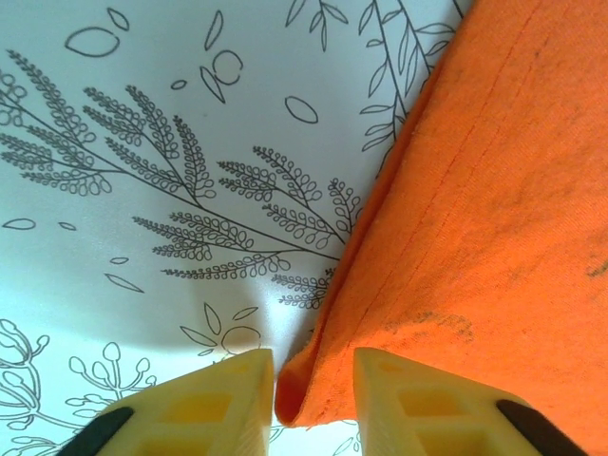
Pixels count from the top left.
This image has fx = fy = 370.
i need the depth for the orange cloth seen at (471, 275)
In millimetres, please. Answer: 99 mm
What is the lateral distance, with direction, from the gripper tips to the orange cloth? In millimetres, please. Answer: 42 mm to the right
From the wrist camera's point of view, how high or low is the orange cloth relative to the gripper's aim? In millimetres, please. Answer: 17 mm up
